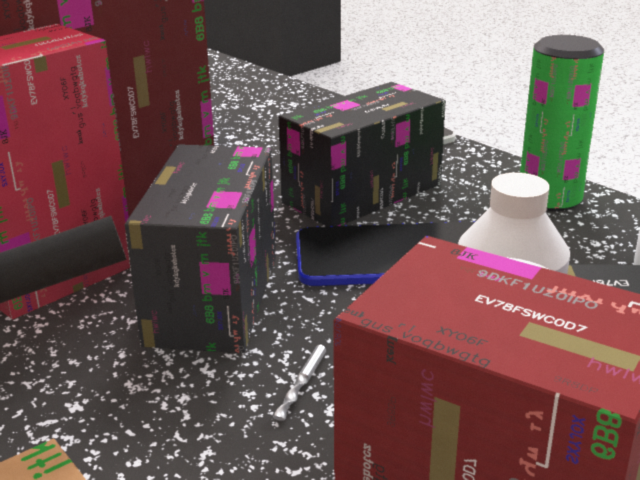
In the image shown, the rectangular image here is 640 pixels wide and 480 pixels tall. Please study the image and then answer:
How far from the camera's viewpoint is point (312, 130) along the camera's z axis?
676mm

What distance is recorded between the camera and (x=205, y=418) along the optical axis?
19.72 inches

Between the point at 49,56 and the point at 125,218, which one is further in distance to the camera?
the point at 125,218

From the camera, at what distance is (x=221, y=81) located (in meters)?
1.023

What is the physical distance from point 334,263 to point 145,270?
0.155 meters

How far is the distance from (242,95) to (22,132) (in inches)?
17.75

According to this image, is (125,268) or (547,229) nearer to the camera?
(547,229)

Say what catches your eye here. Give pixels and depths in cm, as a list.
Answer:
- can [561,115]: 67.9 cm

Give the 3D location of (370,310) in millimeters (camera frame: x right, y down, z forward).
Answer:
(17, 24, 300)

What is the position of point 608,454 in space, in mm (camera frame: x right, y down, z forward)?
(84, 63, 258)

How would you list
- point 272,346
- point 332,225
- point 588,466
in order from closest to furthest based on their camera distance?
point 588,466 → point 272,346 → point 332,225

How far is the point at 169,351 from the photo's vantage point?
0.558 metres

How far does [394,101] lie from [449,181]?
9.4 cm

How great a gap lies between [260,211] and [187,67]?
0.591 ft

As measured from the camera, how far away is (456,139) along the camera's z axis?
2.822 feet

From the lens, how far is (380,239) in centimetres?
66.7

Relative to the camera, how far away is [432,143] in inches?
29.18

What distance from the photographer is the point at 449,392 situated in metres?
0.282
